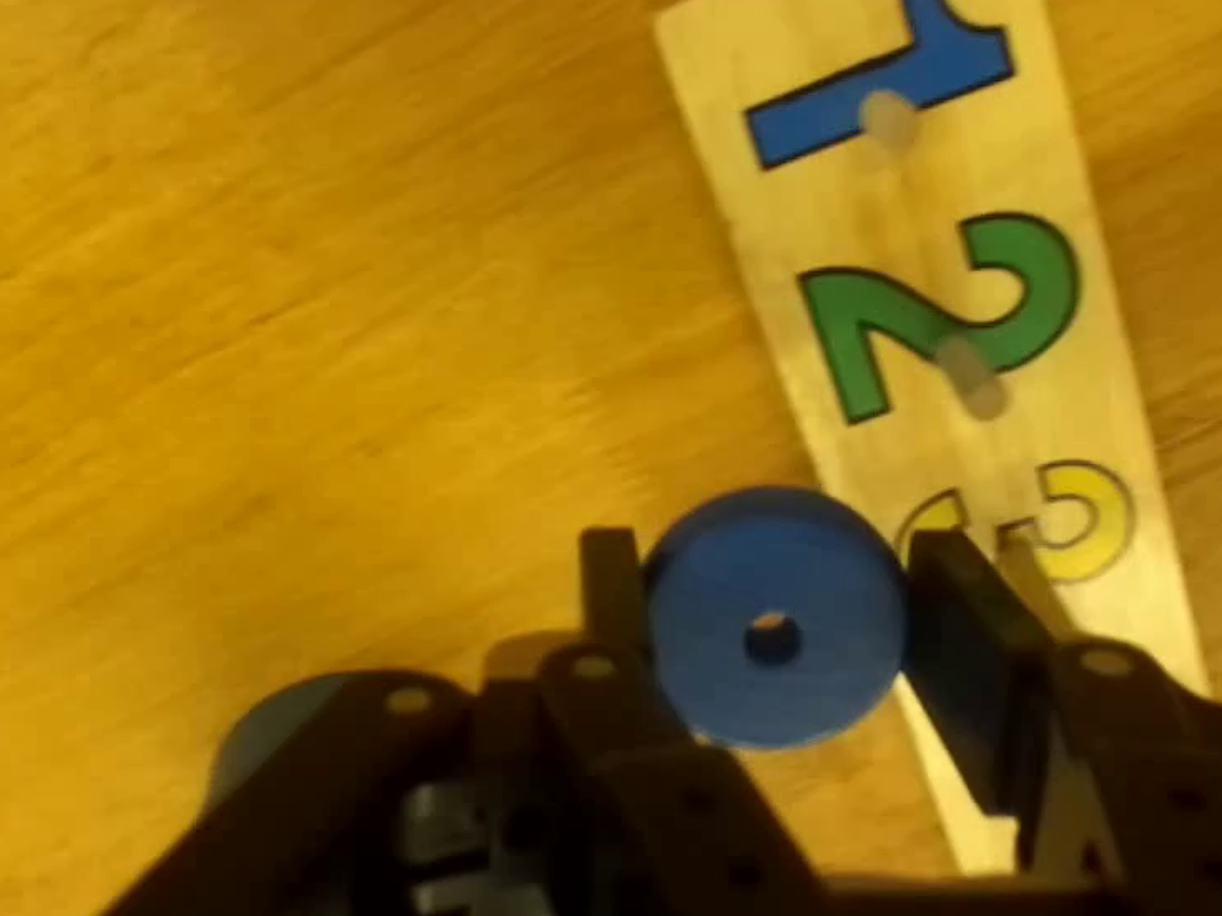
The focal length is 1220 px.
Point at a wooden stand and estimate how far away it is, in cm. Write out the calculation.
Position in the image: (920, 256)
Edge pixels: (771, 363), (1115, 277)
Span in the image = √((1115 - 771)² + (363 - 277)²) = 355 px
True span ≈ 5.8 cm
Distance = focal length · true span / span in the image = 1220 · 5.8 / 355 = 19.9 cm
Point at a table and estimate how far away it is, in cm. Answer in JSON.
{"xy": [87, 453], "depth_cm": 22.7}
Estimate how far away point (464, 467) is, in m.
0.225
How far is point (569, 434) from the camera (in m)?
0.221
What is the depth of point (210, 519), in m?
0.232
